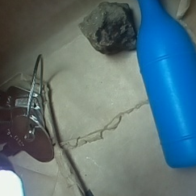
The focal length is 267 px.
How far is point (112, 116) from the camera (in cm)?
16.3
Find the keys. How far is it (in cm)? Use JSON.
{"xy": [19, 122], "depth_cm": 17.1}
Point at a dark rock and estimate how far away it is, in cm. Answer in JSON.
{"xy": [108, 27], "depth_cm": 14.4}
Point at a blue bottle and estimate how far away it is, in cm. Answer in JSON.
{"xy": [176, 82], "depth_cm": 13.3}
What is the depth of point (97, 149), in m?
0.160
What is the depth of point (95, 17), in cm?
14.3
